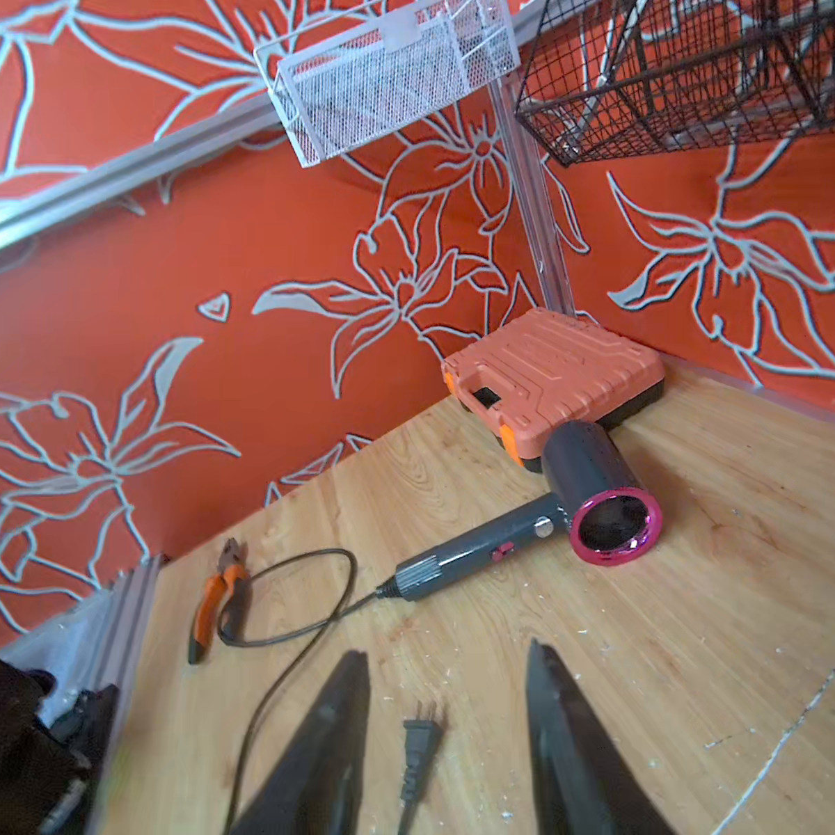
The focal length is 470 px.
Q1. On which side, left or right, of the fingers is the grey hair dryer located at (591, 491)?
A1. right

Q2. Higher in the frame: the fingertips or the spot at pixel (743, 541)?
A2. the spot at pixel (743, 541)

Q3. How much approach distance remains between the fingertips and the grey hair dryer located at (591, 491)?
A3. 24.6 cm

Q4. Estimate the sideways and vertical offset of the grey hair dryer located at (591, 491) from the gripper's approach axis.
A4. right by 11.1 cm; down by 13.6 cm

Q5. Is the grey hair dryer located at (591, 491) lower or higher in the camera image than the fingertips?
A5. higher

